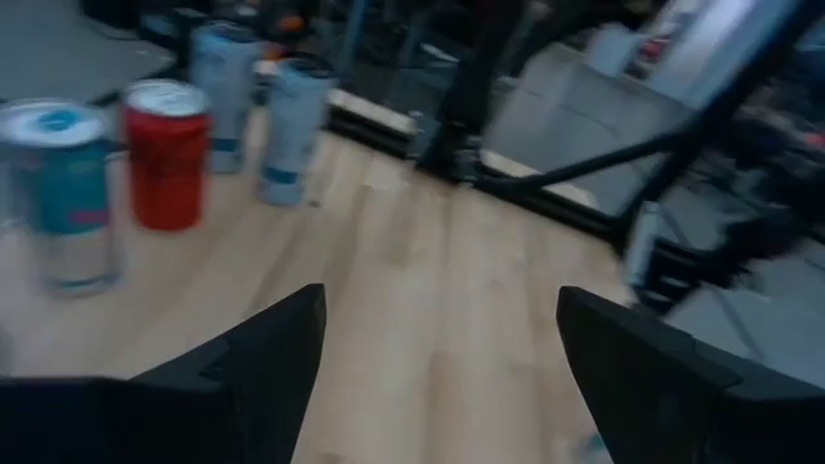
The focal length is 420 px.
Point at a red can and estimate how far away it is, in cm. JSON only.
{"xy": [164, 103], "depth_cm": 31.8}
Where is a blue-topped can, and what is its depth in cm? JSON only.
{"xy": [53, 129], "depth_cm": 24.1}
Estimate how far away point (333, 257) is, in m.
0.503
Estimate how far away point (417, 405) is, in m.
0.395
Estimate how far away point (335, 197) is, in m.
0.590
